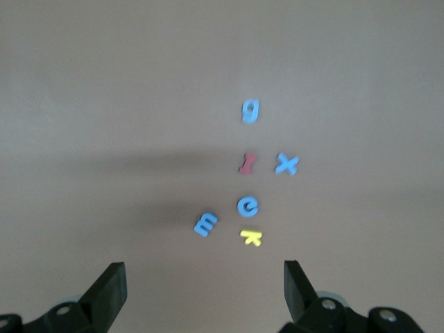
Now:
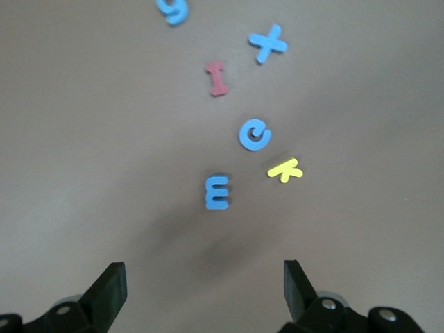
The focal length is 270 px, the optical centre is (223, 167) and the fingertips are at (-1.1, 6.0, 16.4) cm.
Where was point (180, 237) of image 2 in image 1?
[167, 235]
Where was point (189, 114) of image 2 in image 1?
[219, 172]
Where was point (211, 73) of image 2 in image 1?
[247, 159]
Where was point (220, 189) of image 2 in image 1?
[208, 223]
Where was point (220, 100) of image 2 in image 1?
[241, 176]
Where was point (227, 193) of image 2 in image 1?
[210, 228]
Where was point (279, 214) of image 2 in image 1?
[232, 258]
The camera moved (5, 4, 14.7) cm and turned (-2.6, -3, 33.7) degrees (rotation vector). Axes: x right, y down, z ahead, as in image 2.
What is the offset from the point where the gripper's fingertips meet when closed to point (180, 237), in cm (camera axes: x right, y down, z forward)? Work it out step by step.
In image 1: (167, 235)
Lens distortion: small
With the camera's turn undone = (167, 235) rotated by (2.6, 3, -33.7) degrees = (224, 238)
Shift in x = 224 − 180 = 44 px
Pixels from centre = 224 − 223 = 1 px
Depth = (focal length × move right − pixels from centre × move ahead) / shift = (270 × 5 − 1 × 14.7) / 44 = (1350 − 14.7) / 44 = 1335.3 / 44 = 30.3 cm
Right of the camera = (x − centre x) × depth / focal length = (180 − 223) × 30.3 / 270 = -4.8 cm
Down from the camera = (y − centre y) × depth / focal length = (237 − 167) × 30.3 / 270 = 7.9 cm
Offset = (right, down, depth) − fingertips = (-4.8, 7.9, 30.3) − (-1.1, 6.0, 16.4) = (-3.7, 1.9, 13.9) cm
Is that point where the fingertips would close? no
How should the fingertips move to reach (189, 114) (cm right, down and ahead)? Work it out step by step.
In image 1: (219, 172)
Lens distortion: small
With the camera's turn undone = (219, 172) rotated by (2.6, 3, -33.7) degrees = (232, 158)
Shift in y = 158 − 114 = 44 px
Pixels from centre = 158 − 167 = -9 px
Depth = (focal length × move down − pixels from centre × move ahead) / shift = (270 × 4 − (-9) × 14.7) / 44 = (1080 − (-132.3)) / 44 = 1212.3 / 44 = 27.6 cm
Right of the camera = (x − centre x) × depth / focal length = (189 − 223) × 27.6 / 270 = -3.5 cm
Down from the camera = (y − centre y) × depth / focal length = (114 − 167) × 27.6 / 270 = -5.4 cm
Offset = (right, down, depth) − fingertips = (-3.5, -5.4, 27.6) − (-1.1, 6.0, 16.4) = (-2.4, -11.4, 11.2) cm
Is that point where the fingertips would close? no
